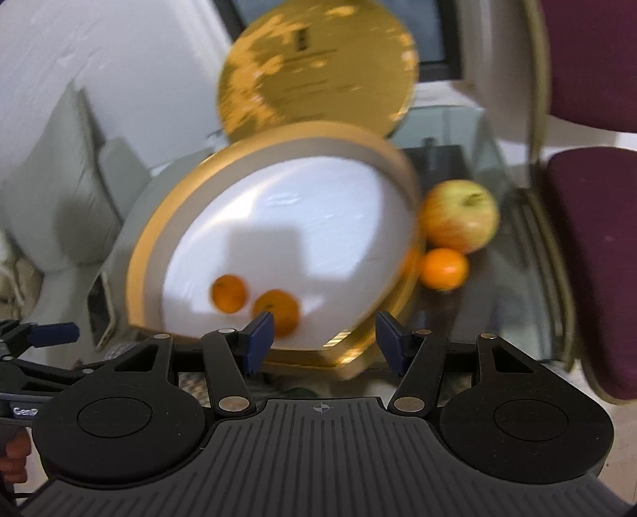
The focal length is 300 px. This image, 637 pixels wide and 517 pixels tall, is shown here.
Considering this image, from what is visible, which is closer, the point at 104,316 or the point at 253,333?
the point at 253,333

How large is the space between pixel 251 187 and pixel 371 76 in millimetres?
256

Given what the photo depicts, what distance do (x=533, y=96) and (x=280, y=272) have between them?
18.22 inches

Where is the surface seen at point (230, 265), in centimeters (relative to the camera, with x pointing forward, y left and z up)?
(36.8, 12.2, -1.4)

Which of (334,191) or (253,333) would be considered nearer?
(253,333)

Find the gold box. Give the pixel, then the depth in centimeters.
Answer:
[159, 223], 39.0 centimeters

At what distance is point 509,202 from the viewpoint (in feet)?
1.189

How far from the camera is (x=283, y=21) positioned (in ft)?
1.372

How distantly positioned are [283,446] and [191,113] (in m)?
0.692

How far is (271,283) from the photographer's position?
33.3cm

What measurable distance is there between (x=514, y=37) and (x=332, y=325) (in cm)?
53.2

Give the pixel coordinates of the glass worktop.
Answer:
(498, 302)

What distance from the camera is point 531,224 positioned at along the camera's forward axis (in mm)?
335

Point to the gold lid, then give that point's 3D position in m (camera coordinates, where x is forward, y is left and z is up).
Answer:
(319, 68), at (0.417, 0.012, 0.303)

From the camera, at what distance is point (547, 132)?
1.207 ft

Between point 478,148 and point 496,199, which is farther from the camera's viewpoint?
point 478,148

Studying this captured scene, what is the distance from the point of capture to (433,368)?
72 mm

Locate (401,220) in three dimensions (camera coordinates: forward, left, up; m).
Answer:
(0.329, -0.085, 0.039)

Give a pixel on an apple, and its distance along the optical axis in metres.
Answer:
(460, 215), 0.257 metres

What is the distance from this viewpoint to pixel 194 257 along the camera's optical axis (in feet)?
1.309

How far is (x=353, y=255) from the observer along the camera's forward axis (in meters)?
0.322
